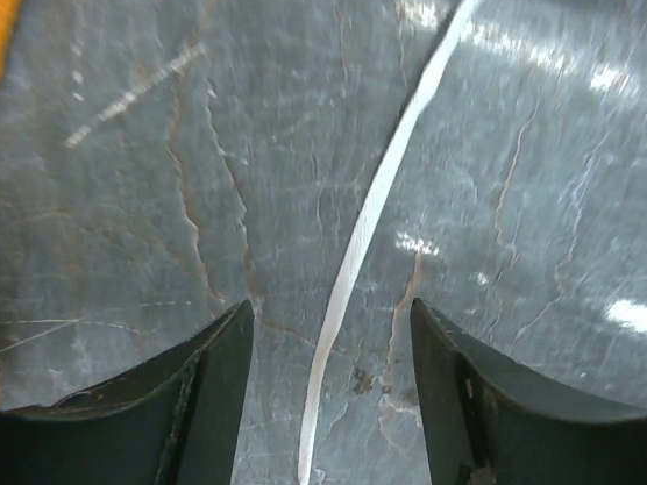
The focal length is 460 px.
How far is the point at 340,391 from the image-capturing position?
0.212 metres

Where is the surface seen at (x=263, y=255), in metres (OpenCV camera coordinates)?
(-0.025, 0.006, 0.196)

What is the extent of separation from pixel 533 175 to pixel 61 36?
19.3 cm

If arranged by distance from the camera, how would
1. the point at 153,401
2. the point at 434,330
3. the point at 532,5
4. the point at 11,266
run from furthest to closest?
1. the point at 11,266
2. the point at 532,5
3. the point at 434,330
4. the point at 153,401

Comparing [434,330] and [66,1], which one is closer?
[434,330]

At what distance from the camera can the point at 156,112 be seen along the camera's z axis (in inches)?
7.15

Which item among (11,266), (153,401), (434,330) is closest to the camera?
(153,401)

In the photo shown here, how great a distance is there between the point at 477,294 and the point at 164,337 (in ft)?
0.462

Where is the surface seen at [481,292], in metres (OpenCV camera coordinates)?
(0.070, 0.022, 0.200)

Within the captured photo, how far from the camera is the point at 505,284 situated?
0.652 feet

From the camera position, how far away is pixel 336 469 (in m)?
0.222

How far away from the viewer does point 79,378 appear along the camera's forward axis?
0.210 m

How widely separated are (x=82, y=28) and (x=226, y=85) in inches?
2.23

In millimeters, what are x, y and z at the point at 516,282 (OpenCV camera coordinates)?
(85, 18, 198)

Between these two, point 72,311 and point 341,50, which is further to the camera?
point 72,311

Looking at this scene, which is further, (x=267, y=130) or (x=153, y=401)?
(x=267, y=130)

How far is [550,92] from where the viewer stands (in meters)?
0.179

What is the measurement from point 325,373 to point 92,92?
0.499 ft

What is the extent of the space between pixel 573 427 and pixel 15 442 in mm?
58

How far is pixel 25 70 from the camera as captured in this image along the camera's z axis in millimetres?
178

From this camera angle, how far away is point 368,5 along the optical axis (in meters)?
0.172

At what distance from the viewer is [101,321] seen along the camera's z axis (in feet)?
0.666

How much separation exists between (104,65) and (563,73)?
179mm
